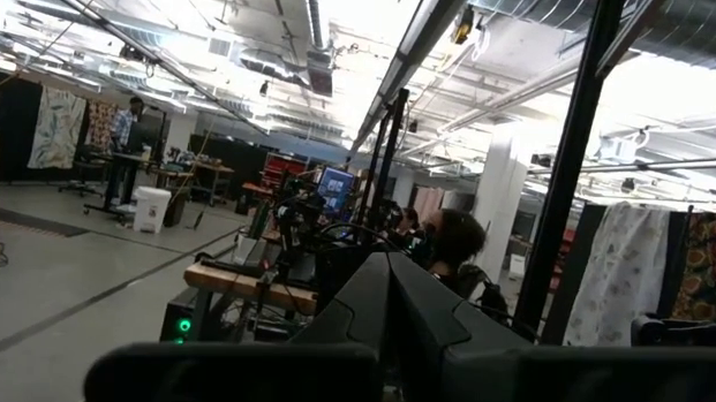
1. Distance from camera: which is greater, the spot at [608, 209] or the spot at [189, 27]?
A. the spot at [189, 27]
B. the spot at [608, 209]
A.
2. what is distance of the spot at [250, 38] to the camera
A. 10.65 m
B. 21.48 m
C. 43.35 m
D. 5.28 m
D.
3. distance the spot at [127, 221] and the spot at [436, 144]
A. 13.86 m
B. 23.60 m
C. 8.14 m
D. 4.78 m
D.
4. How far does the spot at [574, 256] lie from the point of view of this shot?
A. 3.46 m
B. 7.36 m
A.
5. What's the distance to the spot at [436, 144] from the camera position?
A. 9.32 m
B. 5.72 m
B.
